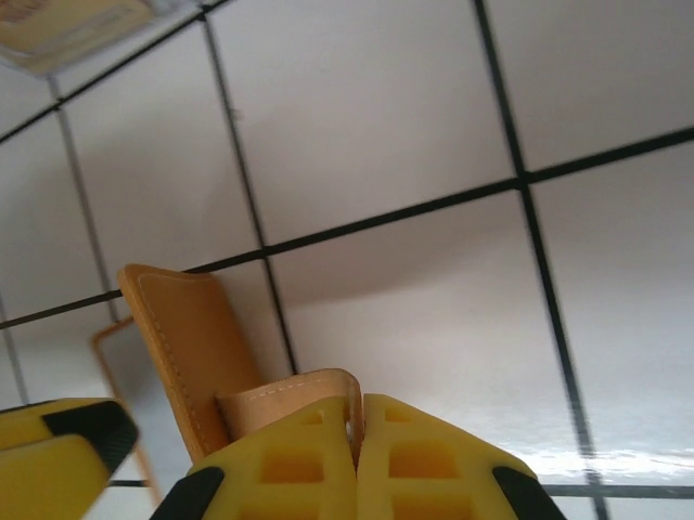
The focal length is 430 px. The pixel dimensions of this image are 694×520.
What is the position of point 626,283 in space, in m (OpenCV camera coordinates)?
(0.081, 0.005, 0.123)

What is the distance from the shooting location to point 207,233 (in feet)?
0.605

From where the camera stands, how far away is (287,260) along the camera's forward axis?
6.66 inches

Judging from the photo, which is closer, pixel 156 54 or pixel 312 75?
pixel 312 75

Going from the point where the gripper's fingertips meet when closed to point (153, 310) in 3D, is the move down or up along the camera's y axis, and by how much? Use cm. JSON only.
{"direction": "up", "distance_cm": 2.0}

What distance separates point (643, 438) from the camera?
0.412 feet

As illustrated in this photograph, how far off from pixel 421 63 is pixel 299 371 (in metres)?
0.122

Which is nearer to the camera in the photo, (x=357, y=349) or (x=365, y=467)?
(x=365, y=467)

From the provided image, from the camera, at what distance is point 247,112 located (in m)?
0.168

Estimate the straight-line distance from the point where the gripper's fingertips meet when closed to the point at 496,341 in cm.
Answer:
6.7

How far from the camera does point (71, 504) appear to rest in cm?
9.1

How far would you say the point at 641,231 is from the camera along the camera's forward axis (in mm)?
120

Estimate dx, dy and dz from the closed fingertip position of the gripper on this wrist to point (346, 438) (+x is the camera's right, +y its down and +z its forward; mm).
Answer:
(-2, -5, -21)

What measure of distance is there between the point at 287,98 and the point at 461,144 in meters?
0.068

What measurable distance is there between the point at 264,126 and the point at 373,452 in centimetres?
13.5

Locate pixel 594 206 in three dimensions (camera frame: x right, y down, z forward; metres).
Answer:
(0.072, -0.017, 0.124)

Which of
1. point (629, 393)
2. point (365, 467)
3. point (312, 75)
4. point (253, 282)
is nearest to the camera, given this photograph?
point (365, 467)

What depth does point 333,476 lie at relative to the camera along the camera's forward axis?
61mm

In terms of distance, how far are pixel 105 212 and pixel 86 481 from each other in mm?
148

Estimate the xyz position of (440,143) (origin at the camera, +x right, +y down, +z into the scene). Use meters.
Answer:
(0.031, -0.040, 0.140)

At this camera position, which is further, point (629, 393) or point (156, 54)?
point (156, 54)

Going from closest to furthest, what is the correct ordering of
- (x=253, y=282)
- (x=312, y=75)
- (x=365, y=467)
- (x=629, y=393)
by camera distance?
1. (x=365, y=467)
2. (x=629, y=393)
3. (x=312, y=75)
4. (x=253, y=282)

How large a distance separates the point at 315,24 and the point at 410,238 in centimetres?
8.4

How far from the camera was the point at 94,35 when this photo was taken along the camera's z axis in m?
0.189

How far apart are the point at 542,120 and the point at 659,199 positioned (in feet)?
0.127

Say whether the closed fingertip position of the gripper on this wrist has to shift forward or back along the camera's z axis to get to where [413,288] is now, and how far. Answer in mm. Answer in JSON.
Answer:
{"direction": "forward", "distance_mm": 56}

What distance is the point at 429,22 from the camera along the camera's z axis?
0.447 ft
